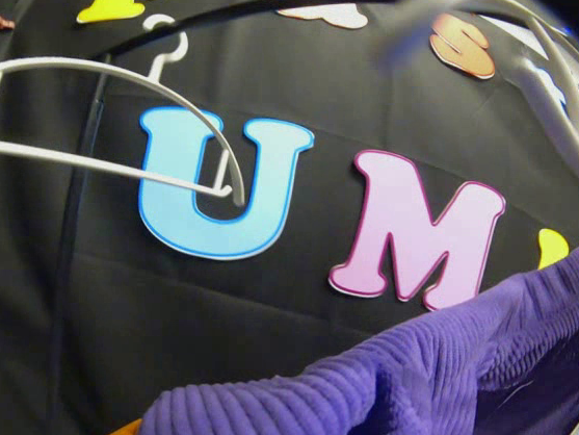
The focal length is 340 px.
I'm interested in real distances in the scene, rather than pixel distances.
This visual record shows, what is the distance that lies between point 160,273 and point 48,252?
0.919ft

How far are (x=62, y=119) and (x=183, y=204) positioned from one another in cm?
37.7

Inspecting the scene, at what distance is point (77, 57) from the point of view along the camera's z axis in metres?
0.605

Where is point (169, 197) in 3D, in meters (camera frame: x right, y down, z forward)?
(-0.220, -0.046, 0.594)

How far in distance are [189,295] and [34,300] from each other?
39.1cm

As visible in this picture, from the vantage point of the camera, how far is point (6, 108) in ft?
1.918

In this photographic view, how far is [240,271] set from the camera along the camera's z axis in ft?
1.988

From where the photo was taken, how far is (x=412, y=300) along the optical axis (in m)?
0.619

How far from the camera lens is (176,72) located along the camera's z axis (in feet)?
2.003

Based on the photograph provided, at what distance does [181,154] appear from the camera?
23.31 inches

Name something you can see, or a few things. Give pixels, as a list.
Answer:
- white hanger [567,126]
- black rail [266,5]

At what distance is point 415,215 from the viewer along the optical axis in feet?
2.038

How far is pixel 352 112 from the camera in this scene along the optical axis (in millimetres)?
628

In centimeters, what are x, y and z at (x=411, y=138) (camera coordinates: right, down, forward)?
(25.9, -18.1, 63.4)

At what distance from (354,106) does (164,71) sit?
1.280ft
